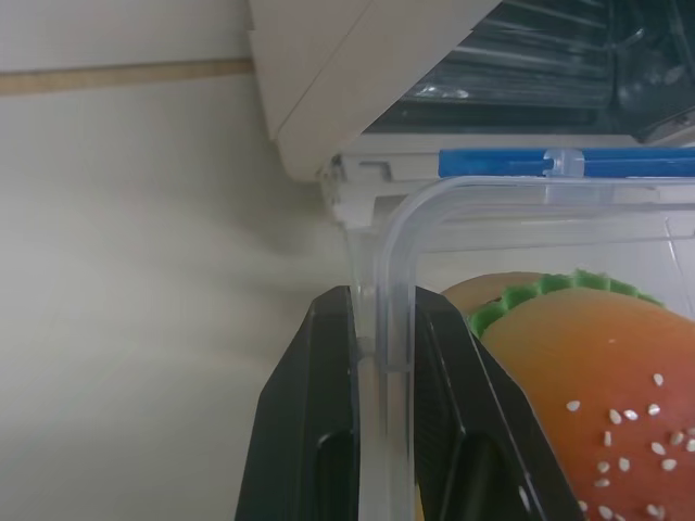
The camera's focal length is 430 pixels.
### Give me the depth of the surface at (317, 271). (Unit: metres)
0.181 metres

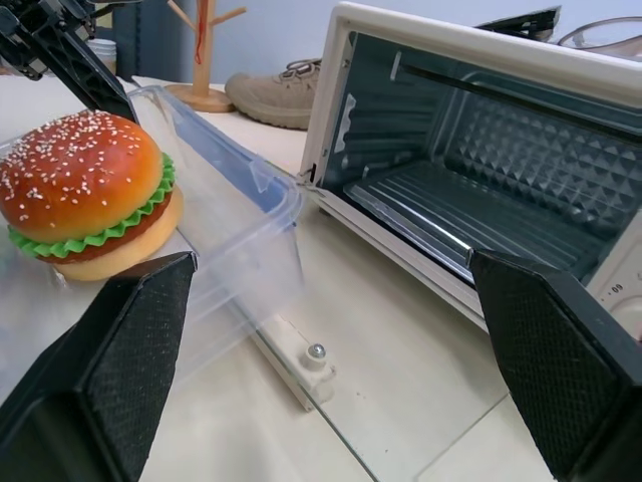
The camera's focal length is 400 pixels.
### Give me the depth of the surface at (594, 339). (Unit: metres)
0.061 metres

